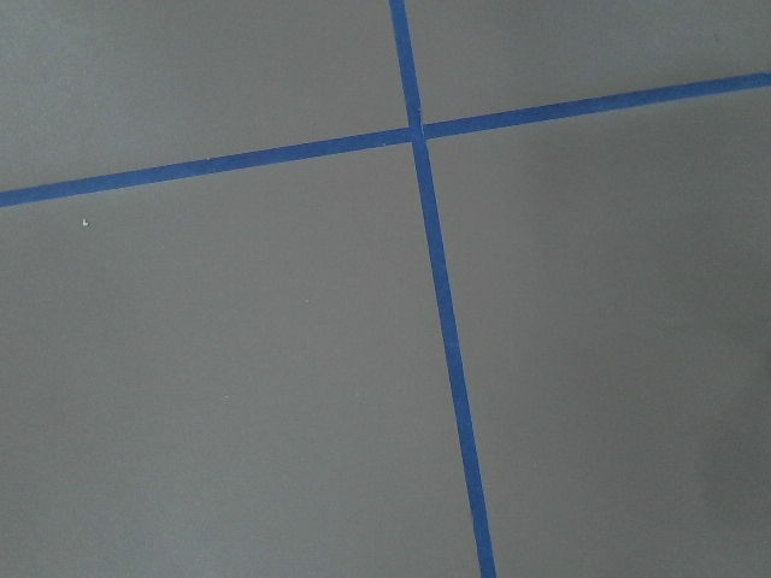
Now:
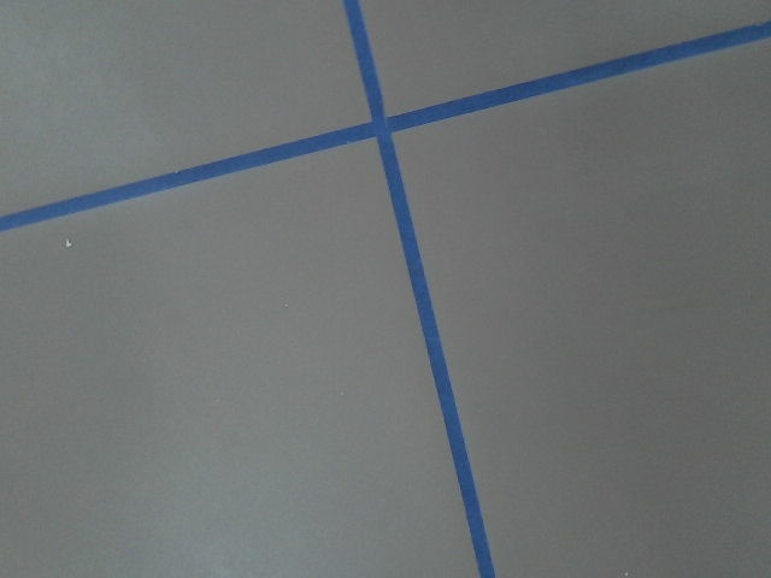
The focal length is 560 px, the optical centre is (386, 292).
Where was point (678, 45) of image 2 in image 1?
[698, 83]
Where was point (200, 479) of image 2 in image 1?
[200, 477]
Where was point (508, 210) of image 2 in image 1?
[534, 223]
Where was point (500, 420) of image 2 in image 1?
[514, 429]
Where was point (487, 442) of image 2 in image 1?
[499, 451]
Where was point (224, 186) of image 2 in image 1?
[254, 177]
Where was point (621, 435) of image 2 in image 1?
[629, 449]
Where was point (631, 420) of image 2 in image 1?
[640, 435]
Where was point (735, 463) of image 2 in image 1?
[735, 481]
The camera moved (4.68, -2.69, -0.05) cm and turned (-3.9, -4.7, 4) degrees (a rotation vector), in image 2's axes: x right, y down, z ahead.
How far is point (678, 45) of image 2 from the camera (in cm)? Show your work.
In image 1: (698, 83)
Lens distortion: small
With the camera's turn undone = (698, 83) rotated by (3.9, 4.7, -4) degrees = (754, 1)
Parallax in x = 754 - 678 = 76 px
Pixels from centre = 754 - 386 = 368 px
Depth = (focal length · move right - pixels from centre · move ahead) / parallax = (560 · 4.68 - 368 · (-0.05)) / 76 = (2620.8 - (-18.4)) / 76 = 2639.2 / 76 = 34.7 cm
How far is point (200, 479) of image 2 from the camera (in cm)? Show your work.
In image 1: (200, 477)
Lens distortion: small
With the camera's turn undone = (200, 477) rotated by (3.9, 4.7, -4) degrees = (264, 442)
Parallax in x = 264 - 200 = 64 px
Pixels from centre = 264 - 386 = -122 px
Depth = (focal length · move right - pixels from centre · move ahead) / parallax = (560 · 4.68 - (-122) · (-0.05)) / 64 = (2620.8 - 6.1) / 64 = 2614.7 / 64 = 40.9 cm
